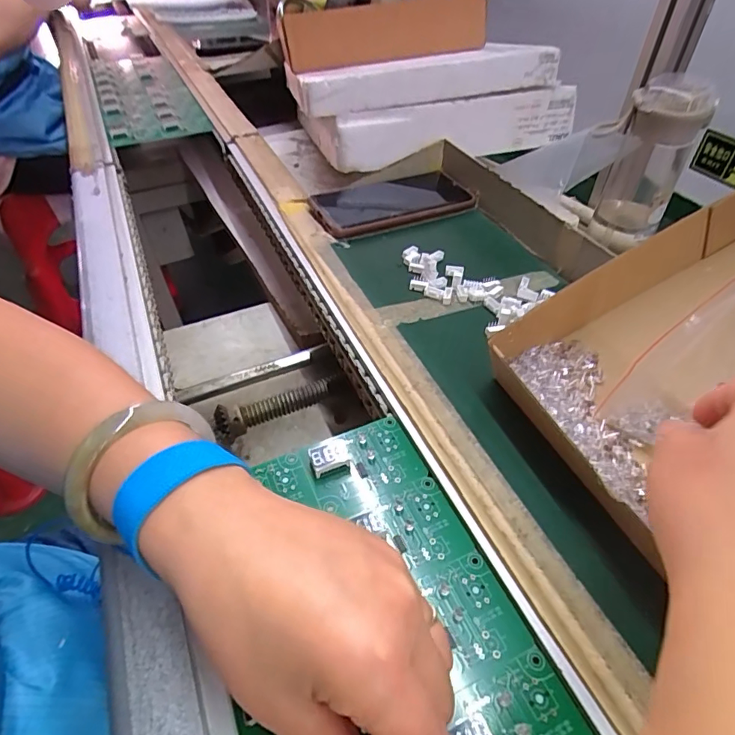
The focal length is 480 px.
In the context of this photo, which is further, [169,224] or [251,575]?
[169,224]

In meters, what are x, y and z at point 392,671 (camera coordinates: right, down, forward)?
(0.008, 0.096, 0.152)

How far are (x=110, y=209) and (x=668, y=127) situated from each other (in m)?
0.609

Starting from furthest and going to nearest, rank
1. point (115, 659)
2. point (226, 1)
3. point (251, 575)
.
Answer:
point (226, 1)
point (115, 659)
point (251, 575)

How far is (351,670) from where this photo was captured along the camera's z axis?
0.150 metres

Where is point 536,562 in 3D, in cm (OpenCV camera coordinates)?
(8.6, 10.0, 24.7)

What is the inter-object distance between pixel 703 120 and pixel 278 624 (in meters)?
0.583

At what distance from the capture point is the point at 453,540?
0.880 feet

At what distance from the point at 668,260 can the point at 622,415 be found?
12.2 cm

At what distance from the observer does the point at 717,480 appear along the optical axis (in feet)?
0.448

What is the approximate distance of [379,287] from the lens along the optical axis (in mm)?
498

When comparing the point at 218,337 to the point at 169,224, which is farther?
the point at 169,224

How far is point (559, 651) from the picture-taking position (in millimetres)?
225

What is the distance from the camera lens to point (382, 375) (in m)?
0.345

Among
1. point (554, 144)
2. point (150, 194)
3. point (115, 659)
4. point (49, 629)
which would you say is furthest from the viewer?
point (150, 194)

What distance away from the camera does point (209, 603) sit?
167 mm

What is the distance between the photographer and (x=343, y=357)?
40.5cm

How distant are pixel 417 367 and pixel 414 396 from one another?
0.025m

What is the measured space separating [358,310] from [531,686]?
268mm

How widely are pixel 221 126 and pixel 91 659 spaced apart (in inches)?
26.34

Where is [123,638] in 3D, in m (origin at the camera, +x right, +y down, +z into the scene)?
(-0.114, 0.127, 0.226)

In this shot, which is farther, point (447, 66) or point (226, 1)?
point (226, 1)

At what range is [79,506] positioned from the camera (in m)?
0.205
